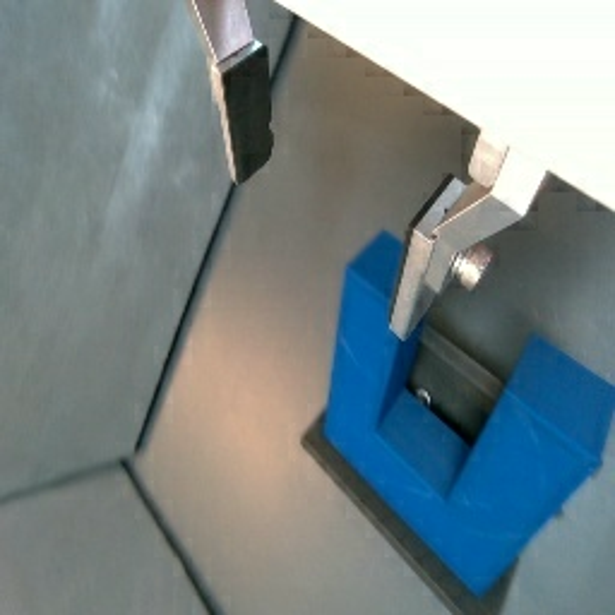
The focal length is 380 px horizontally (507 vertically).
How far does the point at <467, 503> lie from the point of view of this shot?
0.163 m
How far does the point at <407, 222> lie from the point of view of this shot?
0.243 m
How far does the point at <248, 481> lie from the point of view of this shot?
0.289 m
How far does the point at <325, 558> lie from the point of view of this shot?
0.254 m
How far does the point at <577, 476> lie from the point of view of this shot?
0.122 m
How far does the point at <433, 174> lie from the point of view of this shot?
0.236 m
